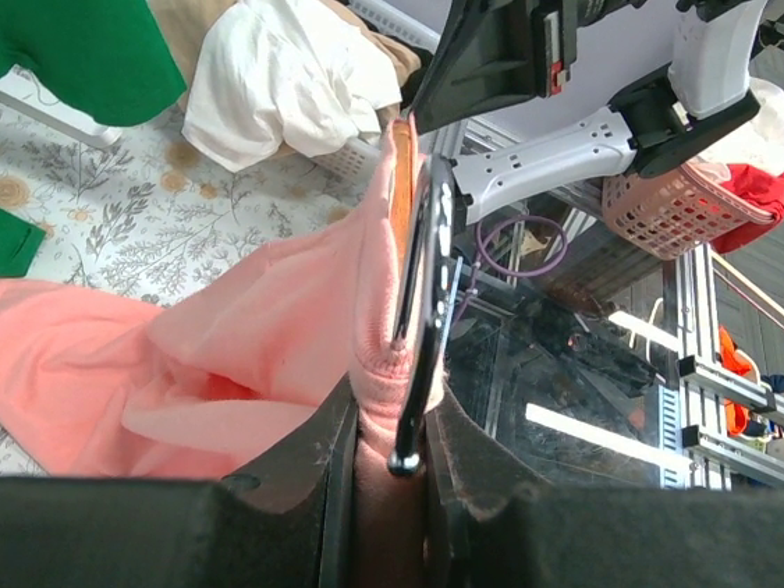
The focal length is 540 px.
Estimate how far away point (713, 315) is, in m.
0.903
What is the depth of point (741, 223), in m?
0.770
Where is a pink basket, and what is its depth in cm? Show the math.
Location: (669, 213)
Edges: (606, 224), (744, 201)
Span in pixels = sqrt((744 - 606)^2 + (224 - 201)^2) = 140 px
True span ≈ 19.7 cm
Depth = focal length * true span / span in pixels = 540 * 19.7 / 140 = 76.0 cm
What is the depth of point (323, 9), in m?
0.565
